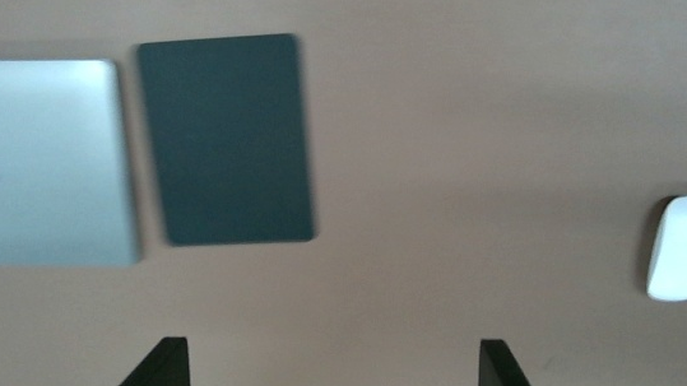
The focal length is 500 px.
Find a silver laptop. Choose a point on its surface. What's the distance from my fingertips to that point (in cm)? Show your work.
Where the fingertips would meet: pixel (333, 365), depth ~ 16.4 cm
Silver laptop: pixel (42, 186), depth ~ 49.4 cm
Forward = object depth - fingertip depth = 49.4 - 16.4 = 33.0 cm
Right of the fingertips ~ -31.4 cm
Down from the fingertips ~ -5.4 cm
Distance = sqrt(forward**2 + right**2 + down**2) = sqrt(33.0**2 + (-31.4)**2 + (-5.4)**2) = 45.9 cm
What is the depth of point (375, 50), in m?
0.466
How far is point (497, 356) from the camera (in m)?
0.137
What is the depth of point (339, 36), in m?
0.463
